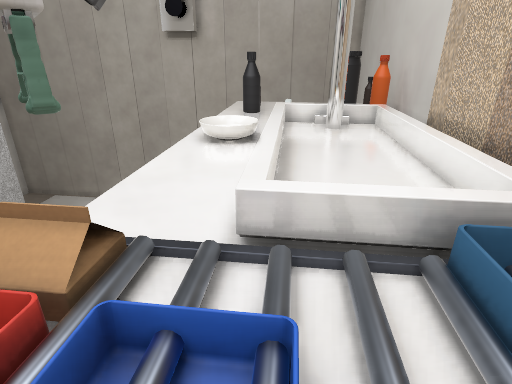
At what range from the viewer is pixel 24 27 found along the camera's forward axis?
1.029 feet

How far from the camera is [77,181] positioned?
2.566 metres

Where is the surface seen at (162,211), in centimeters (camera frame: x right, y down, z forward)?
(-12.7, 2.6, 42.5)

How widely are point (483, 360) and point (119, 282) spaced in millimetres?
264

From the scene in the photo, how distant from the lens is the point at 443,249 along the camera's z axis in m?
0.339

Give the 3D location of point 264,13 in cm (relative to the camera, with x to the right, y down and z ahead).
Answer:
(5.3, -110.9, 194.1)

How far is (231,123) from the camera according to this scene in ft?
2.900

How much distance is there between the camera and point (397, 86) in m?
1.209

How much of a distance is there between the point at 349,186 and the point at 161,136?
2.199 meters

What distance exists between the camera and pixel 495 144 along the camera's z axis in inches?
19.13

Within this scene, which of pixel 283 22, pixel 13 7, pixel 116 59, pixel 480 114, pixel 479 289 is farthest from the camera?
pixel 116 59

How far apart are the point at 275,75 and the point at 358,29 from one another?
569 millimetres

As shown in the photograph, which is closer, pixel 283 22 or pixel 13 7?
pixel 13 7

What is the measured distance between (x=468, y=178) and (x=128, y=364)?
45.9 centimetres

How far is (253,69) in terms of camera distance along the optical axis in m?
1.162

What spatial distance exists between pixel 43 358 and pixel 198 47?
2.165 metres

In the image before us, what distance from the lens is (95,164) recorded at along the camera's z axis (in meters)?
2.486

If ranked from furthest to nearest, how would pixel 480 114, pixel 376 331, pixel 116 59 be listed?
pixel 116 59 > pixel 480 114 > pixel 376 331

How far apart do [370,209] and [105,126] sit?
2.447m

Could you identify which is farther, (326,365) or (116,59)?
(116,59)

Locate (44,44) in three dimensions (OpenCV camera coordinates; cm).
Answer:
(-147.0, -102.5, 217.2)

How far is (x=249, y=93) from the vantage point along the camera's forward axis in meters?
1.185

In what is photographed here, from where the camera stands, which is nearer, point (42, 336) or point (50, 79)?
point (42, 336)
